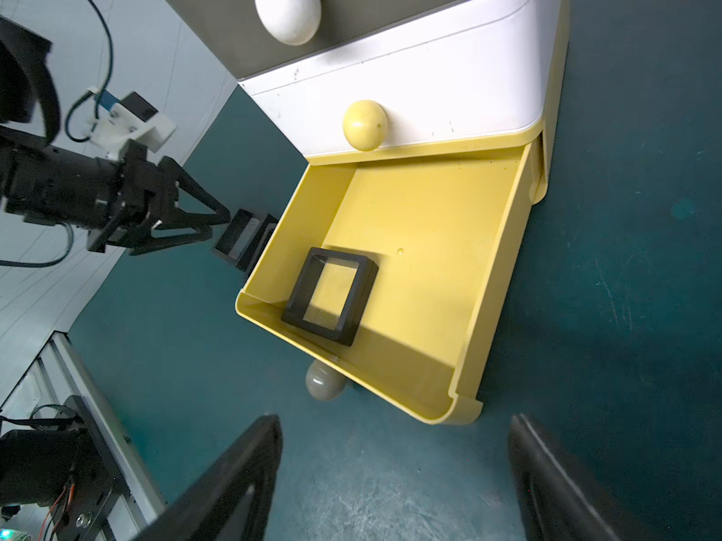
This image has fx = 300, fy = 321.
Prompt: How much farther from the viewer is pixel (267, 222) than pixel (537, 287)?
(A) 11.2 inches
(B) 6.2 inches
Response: B

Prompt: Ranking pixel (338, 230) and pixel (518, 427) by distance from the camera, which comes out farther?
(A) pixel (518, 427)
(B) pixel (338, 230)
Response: B

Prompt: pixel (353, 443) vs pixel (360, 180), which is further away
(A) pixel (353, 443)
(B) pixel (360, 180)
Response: B

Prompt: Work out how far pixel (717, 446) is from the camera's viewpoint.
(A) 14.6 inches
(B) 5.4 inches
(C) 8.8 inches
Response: B

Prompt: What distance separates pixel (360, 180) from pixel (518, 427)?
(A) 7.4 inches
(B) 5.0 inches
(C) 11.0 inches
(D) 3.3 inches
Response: C

